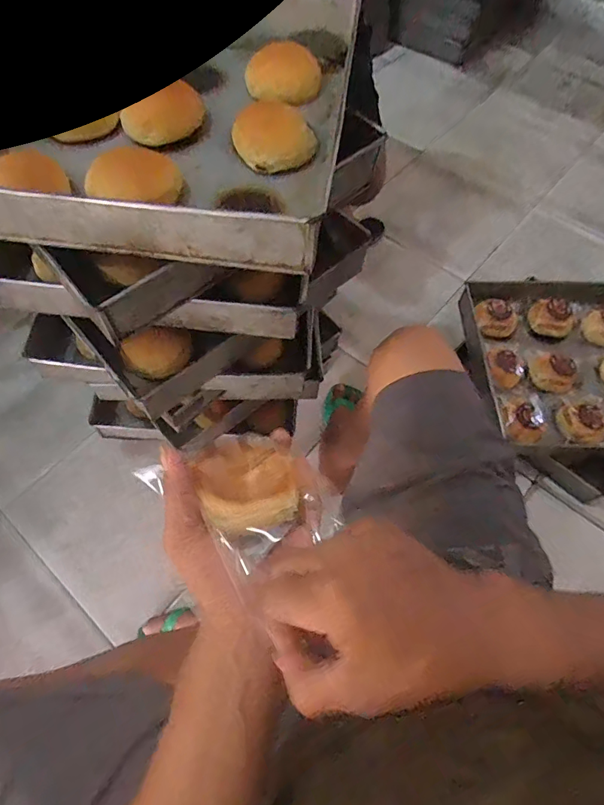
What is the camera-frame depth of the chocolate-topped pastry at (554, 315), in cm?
103.4
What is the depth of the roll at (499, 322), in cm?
103.4
